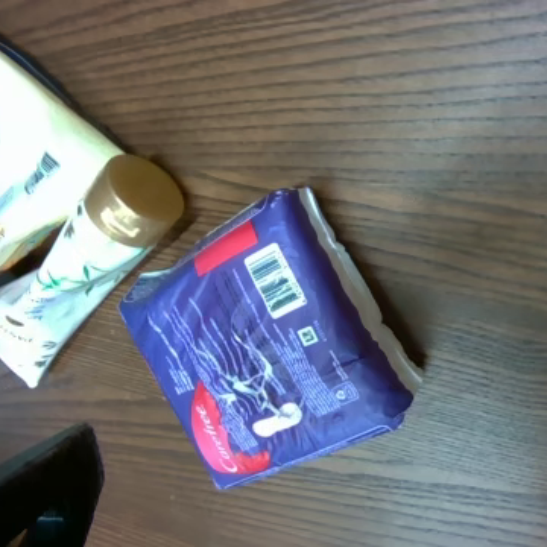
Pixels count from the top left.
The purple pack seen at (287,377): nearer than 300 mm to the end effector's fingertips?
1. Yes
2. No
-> 1. Yes
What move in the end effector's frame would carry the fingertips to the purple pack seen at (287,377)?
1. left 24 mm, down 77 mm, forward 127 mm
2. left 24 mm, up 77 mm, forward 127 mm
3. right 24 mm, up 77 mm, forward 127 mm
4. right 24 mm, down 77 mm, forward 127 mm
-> 1. left 24 mm, down 77 mm, forward 127 mm
